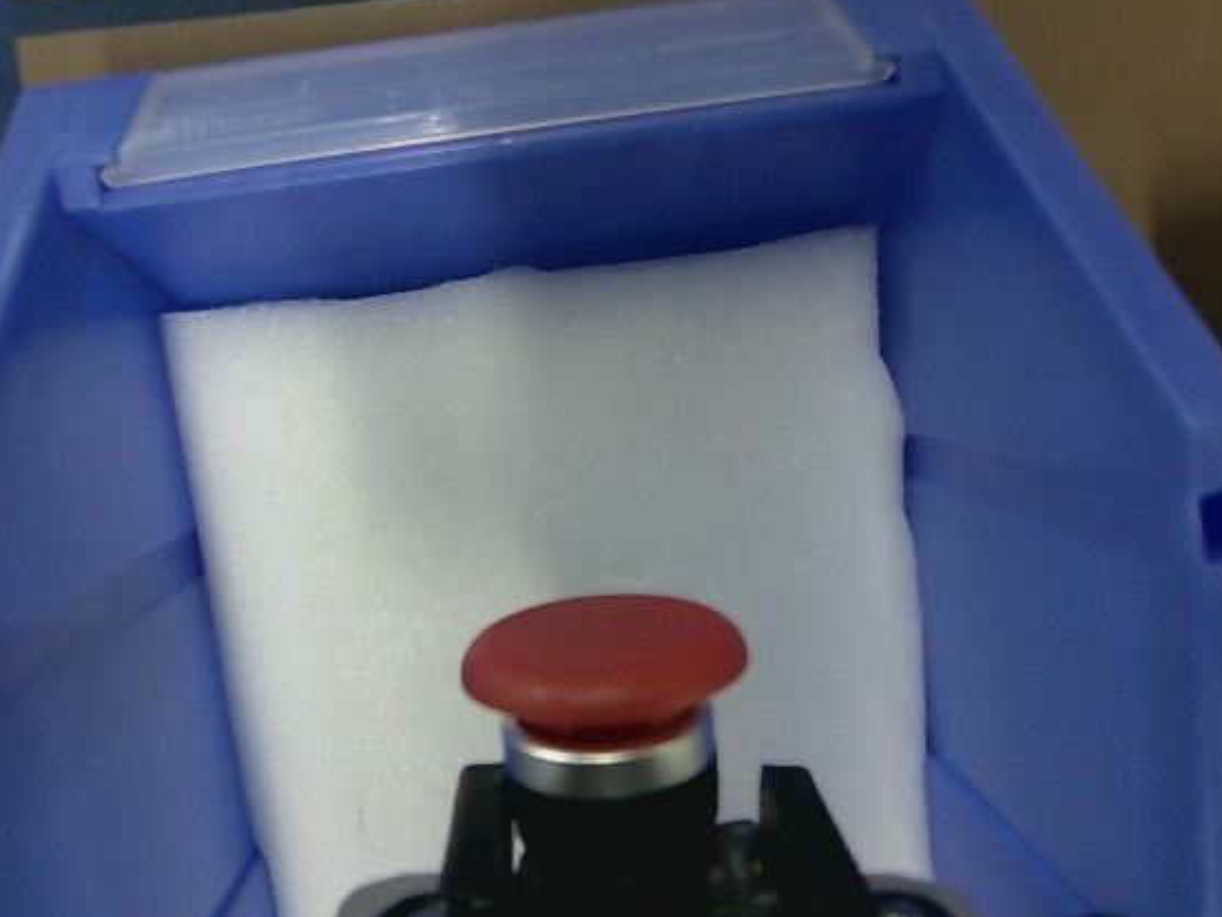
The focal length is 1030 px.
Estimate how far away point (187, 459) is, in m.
0.246
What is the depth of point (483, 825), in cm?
13.7
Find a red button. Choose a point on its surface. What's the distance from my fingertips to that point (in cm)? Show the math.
Where the fingertips would meet: pixel (650, 824), depth ≈ 16.0 cm
Red button: pixel (592, 672), depth ≈ 14.0 cm
Forward = object depth − fingertip depth = 14.0 − 16.0 = -2.0 cm
Right of the fingertips ≈ -0.9 cm
Down from the fingertips ≈ -2.8 cm
Distance = √(forward² + right² + down²) = √((-2.0)² + (-0.9)² + (-2.8)²) = 3.6 cm
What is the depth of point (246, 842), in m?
0.253
